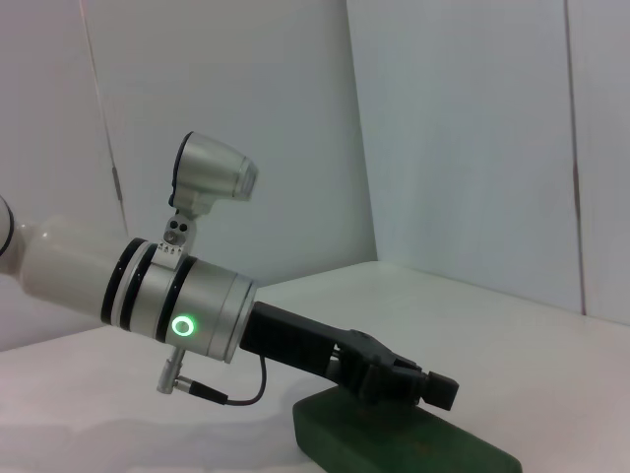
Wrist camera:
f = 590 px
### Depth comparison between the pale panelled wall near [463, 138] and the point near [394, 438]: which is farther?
The pale panelled wall is farther.

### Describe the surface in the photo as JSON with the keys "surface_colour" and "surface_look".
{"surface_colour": "white", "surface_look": "plain and flat"}

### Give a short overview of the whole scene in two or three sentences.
A silver and white robot arm with a black gripper reaches in from the left, with a camera-like device mounted on top and a black cable below. The gripper's end is at a dark green, block-like object on a plain white surface. Pale panelled walls stand behind it.

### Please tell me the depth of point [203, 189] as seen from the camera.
Roughly 34.9 centimeters from the viewpoint.

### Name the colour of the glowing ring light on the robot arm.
Green.

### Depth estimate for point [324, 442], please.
Somewhere near 39.7 centimeters.

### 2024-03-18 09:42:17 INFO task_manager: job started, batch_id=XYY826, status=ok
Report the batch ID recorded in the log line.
The batch ID is XYY826.

